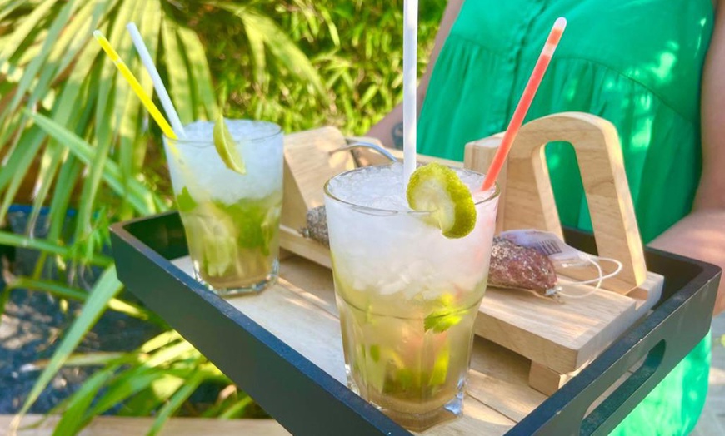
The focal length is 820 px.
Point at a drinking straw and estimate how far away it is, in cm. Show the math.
Position in the image: (524, 101)
Edge pixels: (484, 190), (562, 17)
Size in pixels = √((562 − 484)² + (190 − 17)²) = 190 px
Real size ≈ 9.8 cm
Distance from the camera = focal length × real size ÷ size in pixels = 820 × 9.8 ÷ 190 = 42.3 cm
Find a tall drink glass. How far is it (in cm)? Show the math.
Position in the image: (405, 294)
Edge pixels: (387, 166), (422, 428)
Size in pixels = √((422 − 387)² + (428 − 166)²) = 264 px
Real size ≈ 14.2 cm
Distance from the camera = focal length × real size ÷ size in pixels = 820 × 14.2 ÷ 264 = 44.1 cm
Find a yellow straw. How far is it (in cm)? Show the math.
Position in the image: (135, 85)
Edge pixels: (95, 31), (174, 138)
Size in pixels = √((174 − 95)² + (138 − 31)²) = 133 px
Real size ≈ 8.8 cm
Distance from the camera = focal length × real size ÷ size in pixels = 820 × 8.8 ÷ 133 = 54.3 cm
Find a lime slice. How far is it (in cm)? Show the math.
Position in the image: (442, 199)
Edge pixels: (417, 169), (470, 232)
Size in pixels = √((470 − 417)² + (232 − 169)²) = 82 px
Real size ≈ 4.0 cm
Distance from the camera = focal length × real size ÷ size in pixels = 820 × 4.0 ÷ 82 = 40.0 cm
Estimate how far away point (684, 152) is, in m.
0.690
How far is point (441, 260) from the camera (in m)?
0.419
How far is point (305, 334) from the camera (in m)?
0.520
